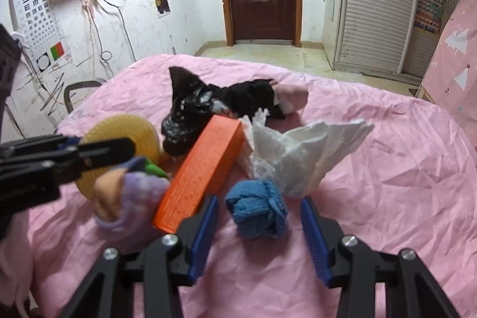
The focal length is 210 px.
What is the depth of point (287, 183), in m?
0.13
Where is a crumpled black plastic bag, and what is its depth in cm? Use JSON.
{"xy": [195, 109], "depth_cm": 15.0}
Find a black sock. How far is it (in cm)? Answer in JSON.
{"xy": [255, 98], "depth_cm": 16.8}
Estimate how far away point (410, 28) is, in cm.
128.6
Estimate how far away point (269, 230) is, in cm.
11.2
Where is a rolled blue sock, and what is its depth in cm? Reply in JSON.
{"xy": [259, 209], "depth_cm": 10.6}
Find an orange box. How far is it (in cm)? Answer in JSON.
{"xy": [202, 172], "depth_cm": 12.4}
